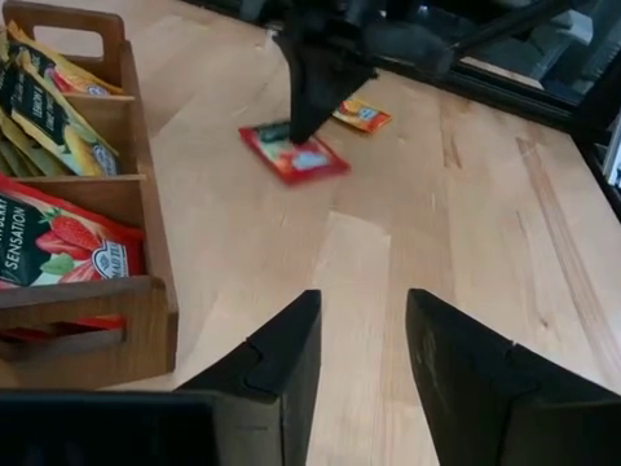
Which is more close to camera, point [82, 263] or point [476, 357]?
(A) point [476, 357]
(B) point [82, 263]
A
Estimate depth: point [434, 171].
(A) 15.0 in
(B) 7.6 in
A
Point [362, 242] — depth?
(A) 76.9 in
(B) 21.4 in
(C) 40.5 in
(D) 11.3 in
D
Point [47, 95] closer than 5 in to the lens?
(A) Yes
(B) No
B
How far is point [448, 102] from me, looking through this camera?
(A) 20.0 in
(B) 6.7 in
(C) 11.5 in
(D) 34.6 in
A
